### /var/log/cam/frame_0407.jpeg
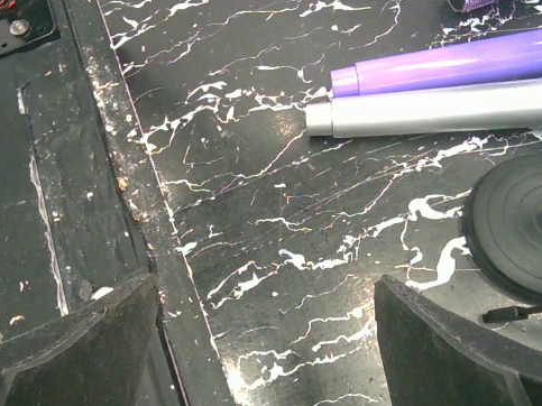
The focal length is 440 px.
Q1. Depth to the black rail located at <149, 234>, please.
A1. 35.5 cm, roughly.

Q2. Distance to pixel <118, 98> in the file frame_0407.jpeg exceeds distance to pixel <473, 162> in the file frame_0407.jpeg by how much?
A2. Depth difference is 7.5 cm.

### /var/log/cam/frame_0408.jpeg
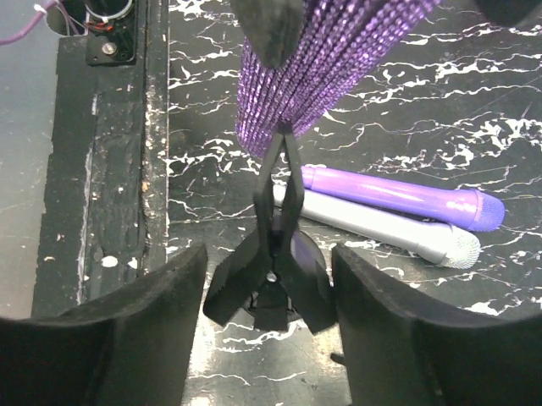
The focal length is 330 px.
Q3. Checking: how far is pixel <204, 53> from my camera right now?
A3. Around 47.3 cm.

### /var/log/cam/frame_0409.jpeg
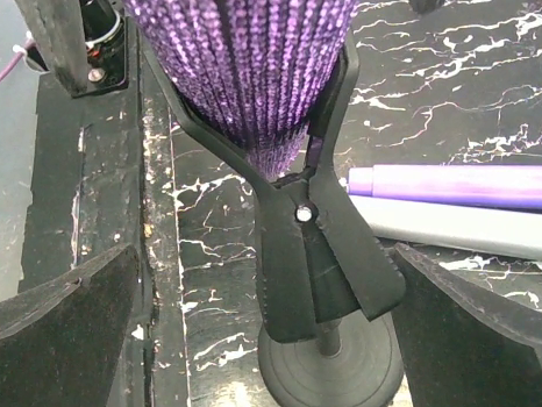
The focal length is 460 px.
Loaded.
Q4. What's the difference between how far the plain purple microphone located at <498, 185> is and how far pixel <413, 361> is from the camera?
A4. Approximately 23.5 cm.

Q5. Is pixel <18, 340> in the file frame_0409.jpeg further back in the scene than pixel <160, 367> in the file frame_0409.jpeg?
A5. no

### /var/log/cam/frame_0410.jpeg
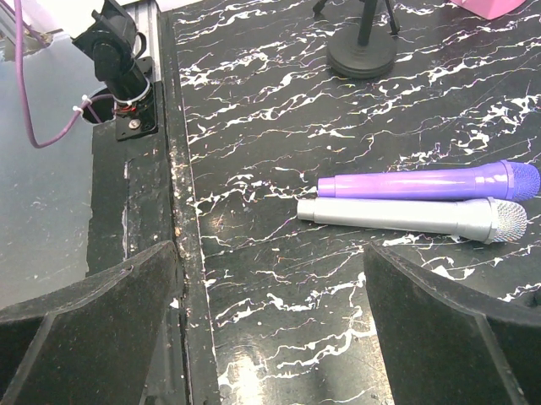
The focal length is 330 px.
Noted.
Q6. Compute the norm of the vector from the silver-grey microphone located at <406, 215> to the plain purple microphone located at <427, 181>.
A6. Approximately 5.0 cm.

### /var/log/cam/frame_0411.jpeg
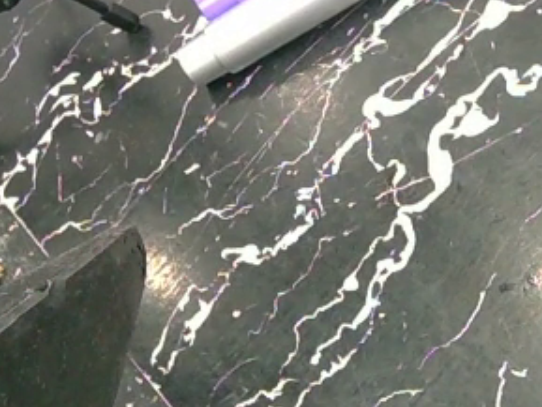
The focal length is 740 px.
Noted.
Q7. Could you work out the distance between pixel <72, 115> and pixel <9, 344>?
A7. Just about 37.7 cm.

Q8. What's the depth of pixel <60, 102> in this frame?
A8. 46.5 cm from the camera.

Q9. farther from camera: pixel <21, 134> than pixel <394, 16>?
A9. yes

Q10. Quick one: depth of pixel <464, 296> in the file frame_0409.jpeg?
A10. It's roughly 9.9 cm from the lens.

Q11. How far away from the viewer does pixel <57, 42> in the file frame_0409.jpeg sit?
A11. It's roughly 10.5 cm from the lens.

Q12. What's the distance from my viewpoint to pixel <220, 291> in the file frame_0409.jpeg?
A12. About 38.6 cm from the camera.

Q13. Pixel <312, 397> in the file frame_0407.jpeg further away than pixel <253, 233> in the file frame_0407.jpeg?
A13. no

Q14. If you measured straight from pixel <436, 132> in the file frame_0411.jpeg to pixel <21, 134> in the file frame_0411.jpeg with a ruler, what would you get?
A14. ~26.0 cm

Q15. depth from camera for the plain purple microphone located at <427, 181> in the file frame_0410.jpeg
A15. Around 37.2 cm.

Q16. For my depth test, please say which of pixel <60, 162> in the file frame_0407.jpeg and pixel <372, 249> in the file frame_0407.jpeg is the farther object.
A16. Pixel <60, 162> in the file frame_0407.jpeg is the more distant one.

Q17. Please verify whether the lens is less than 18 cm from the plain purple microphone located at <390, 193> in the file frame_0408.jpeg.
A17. no

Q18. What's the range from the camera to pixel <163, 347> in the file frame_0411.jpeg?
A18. It's roughly 38.1 cm from the lens.

